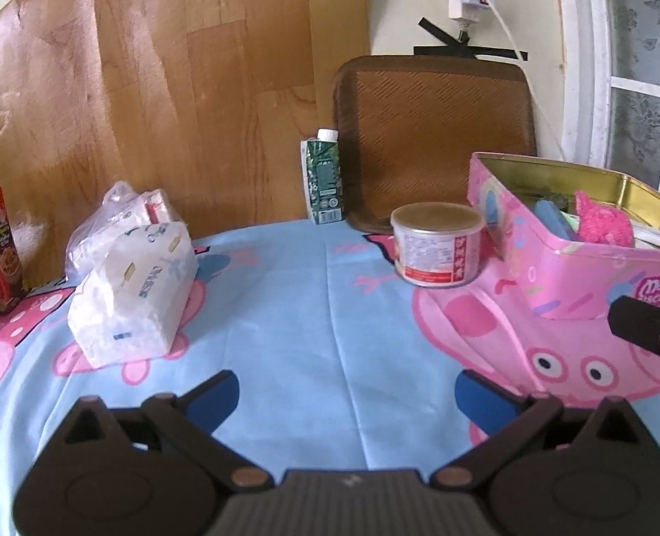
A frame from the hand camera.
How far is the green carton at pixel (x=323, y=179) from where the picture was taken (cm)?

45.3 cm

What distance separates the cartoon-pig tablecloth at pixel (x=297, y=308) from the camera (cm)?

28.2 cm

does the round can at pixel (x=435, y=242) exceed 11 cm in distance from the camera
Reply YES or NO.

YES

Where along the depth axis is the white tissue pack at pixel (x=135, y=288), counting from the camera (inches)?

9.3 in

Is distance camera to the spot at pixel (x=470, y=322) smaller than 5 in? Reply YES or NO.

NO

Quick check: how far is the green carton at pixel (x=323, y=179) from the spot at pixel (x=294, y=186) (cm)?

8.3 cm

